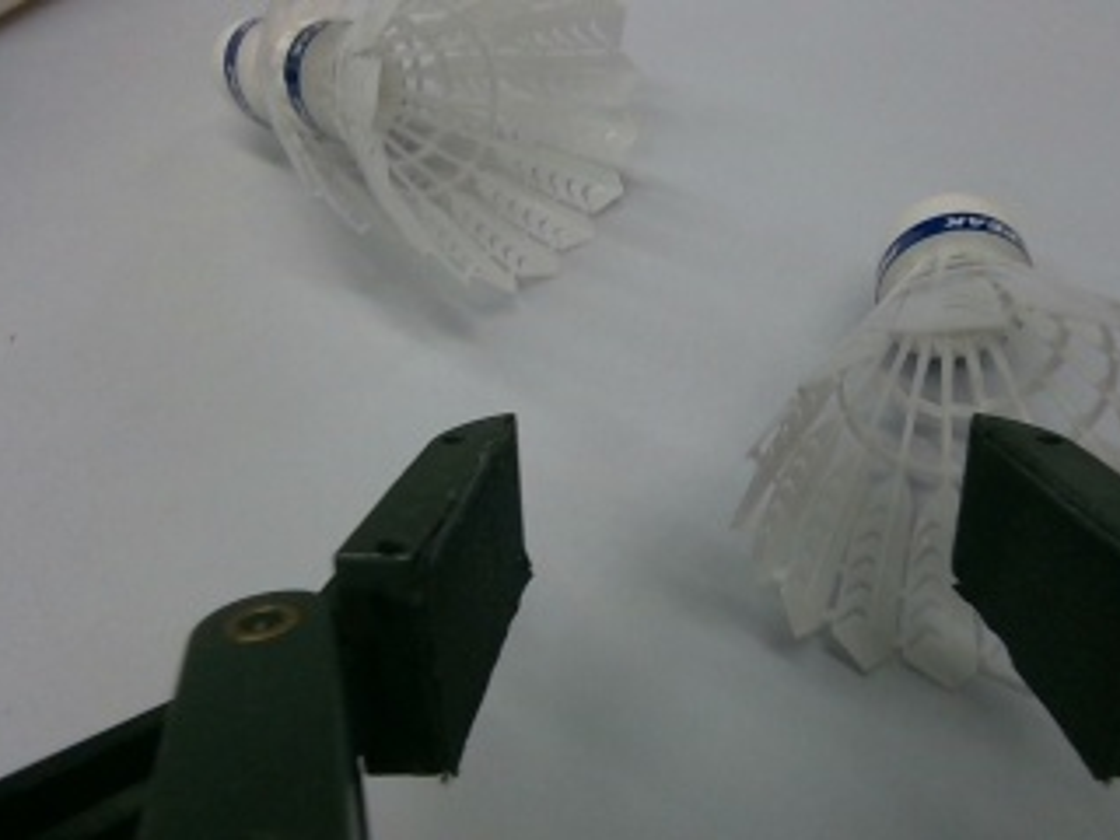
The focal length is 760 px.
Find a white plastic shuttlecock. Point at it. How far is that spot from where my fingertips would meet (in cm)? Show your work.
Where the fingertips would meet: at (734, 463), depth: about 11.2 cm
White plastic shuttlecock: at (502, 183), depth: about 17.4 cm
Ahead = object depth - fingertip depth = 17.4 - 11.2 = 6.2 cm
Right of the fingertips: about -4.8 cm
Down from the fingertips: about -6.1 cm
Straight-line distance = sqrt(ahead^2 + right^2 + down^2) = sqrt(6.2^2 + (-4.8)^2 + (-6.1)^2) = 9.9 cm
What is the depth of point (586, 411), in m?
0.14
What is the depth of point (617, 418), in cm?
13.9
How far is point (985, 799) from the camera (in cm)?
10.1
